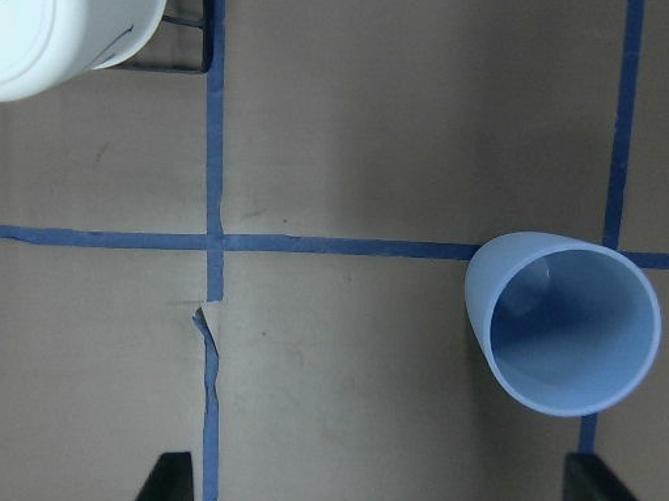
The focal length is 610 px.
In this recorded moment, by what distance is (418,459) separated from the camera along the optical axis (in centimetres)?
39.6

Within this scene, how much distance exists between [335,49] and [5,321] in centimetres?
26.7

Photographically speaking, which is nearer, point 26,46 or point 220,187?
point 26,46

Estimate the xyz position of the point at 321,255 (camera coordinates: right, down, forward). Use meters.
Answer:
(-0.008, 0.003, 0.376)

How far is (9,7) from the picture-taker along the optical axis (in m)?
0.20

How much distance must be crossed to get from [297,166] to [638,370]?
0.21 m

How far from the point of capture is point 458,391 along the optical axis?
389 millimetres

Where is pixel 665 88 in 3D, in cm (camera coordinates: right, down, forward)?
(19.5, -9.6, 35.9)

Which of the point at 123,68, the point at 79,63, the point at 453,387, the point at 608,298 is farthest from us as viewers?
the point at 453,387

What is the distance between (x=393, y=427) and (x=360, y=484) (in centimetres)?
4.5

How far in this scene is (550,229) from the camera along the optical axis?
1.223 ft

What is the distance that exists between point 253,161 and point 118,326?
136mm

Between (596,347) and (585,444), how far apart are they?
4.51 inches

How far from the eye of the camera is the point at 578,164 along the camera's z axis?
14.41 inches

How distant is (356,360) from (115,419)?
161 mm

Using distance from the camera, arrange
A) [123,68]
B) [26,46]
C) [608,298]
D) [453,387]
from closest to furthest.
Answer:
[26,46]
[608,298]
[123,68]
[453,387]

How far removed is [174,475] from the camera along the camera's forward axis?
0.13 meters

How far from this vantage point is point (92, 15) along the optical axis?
0.21 m

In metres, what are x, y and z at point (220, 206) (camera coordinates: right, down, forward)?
(-0.070, -0.027, 0.371)

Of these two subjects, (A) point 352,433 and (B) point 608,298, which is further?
(A) point 352,433

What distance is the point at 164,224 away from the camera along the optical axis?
0.37m

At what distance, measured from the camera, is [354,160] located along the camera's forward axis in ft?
1.20

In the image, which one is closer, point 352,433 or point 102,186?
point 102,186
